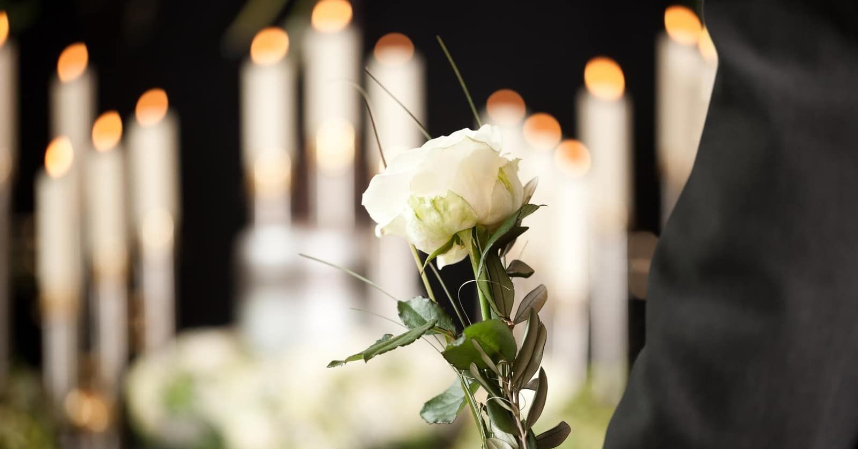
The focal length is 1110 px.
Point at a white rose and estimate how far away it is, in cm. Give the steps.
Location: (446, 192)
Endpoints: (372, 218), (517, 166)
Size in pixels = √((517 − 372)² + (218 − 166)²) = 154 px
Physical size ≈ 7.3 cm
Depth = focal length × physical size ÷ size in pixels = 1110 × 7.3 ÷ 154 = 52.6 cm
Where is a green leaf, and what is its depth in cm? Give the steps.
Location: (387, 344)
Endpoints: (328, 367), (437, 321)
Size in pixels = √((437 − 328)² + (367 − 321)²) = 118 px
Physical size ≈ 5.5 cm
Depth = focal length × physical size ÷ size in pixels = 1110 × 5.5 ÷ 118 = 51.7 cm
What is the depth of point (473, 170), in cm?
52.6
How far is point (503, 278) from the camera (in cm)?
54.0
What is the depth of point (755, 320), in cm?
50.7
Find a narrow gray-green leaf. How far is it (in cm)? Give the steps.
Location: (526, 348)
Endpoints: (516, 384), (535, 312)
Size in pixels = √((535 − 516)² + (384 − 312)²) = 74 px
Physical size ≈ 3.6 cm
Depth = focal length × physical size ÷ size in pixels = 1110 × 3.6 ÷ 74 = 54.0 cm
